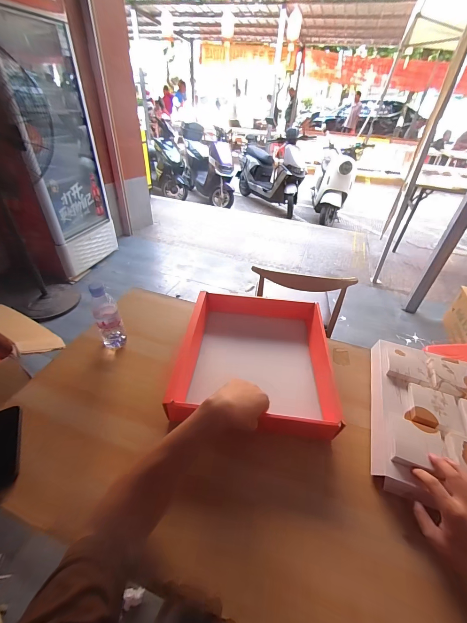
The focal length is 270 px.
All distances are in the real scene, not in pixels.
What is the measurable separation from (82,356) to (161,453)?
0.38 metres

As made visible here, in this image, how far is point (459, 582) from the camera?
1.179ft

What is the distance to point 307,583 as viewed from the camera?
424mm

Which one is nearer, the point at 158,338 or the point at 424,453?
the point at 424,453

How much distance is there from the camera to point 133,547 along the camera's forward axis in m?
0.37

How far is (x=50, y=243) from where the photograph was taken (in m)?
2.30

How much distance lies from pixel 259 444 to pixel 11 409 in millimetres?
502

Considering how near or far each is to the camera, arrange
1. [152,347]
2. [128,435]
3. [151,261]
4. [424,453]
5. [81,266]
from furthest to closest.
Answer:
[151,261], [81,266], [152,347], [128,435], [424,453]

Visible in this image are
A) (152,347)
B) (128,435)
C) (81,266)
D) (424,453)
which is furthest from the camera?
(81,266)

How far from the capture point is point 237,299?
842mm

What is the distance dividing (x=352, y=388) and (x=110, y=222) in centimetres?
262.6

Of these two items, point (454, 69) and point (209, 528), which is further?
point (454, 69)

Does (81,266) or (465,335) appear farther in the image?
(81,266)

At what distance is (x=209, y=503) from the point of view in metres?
0.46

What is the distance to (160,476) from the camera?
402mm

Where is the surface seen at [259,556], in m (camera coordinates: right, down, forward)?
(0.043, 0.409, 0.447)

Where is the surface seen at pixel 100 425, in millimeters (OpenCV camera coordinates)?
(-310, 265, 622)

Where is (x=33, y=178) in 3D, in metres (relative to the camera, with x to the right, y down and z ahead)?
(-1.341, -0.888, 1.791)

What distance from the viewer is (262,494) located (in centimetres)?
48.7

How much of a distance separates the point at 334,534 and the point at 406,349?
17.24 inches

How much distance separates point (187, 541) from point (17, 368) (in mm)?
1034

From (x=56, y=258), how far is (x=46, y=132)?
1072 mm

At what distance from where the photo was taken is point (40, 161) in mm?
1775
